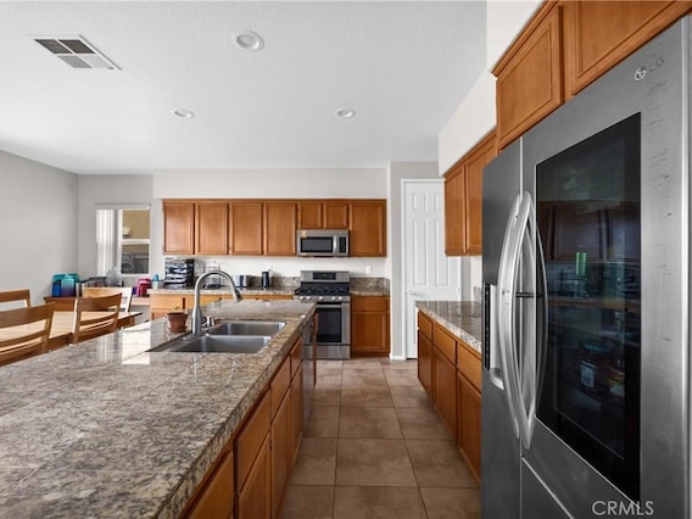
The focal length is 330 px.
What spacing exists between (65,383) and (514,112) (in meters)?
1.92

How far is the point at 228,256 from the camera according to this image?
5.04m

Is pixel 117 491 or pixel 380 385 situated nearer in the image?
pixel 117 491

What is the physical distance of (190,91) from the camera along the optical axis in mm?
2629

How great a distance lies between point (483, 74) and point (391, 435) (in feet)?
8.92

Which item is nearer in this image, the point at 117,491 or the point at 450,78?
the point at 117,491

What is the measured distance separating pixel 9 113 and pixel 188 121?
1565 millimetres

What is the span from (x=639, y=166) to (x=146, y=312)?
5.97 meters

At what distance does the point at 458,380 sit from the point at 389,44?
2.13 metres

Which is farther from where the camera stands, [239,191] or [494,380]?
[239,191]

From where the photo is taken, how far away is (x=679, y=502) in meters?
0.57

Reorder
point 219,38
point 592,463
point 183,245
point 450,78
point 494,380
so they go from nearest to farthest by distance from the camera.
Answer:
1. point 592,463
2. point 494,380
3. point 219,38
4. point 450,78
5. point 183,245

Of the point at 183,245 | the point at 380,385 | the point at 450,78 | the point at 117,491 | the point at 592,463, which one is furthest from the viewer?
the point at 183,245

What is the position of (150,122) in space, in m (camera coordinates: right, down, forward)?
(-1.92, -1.35, 3.24)

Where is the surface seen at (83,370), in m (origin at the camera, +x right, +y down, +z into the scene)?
(-0.90, 0.38, 1.13)

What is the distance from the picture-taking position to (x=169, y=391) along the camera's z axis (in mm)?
964

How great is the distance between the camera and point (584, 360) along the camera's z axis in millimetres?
811

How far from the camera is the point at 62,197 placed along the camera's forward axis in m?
4.96

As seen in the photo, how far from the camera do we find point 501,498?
123 cm

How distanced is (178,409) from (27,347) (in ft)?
6.78

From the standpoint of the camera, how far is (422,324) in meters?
3.07

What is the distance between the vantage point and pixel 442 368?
244 centimetres

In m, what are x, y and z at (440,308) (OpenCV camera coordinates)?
(0.80, 0.42, 2.81)
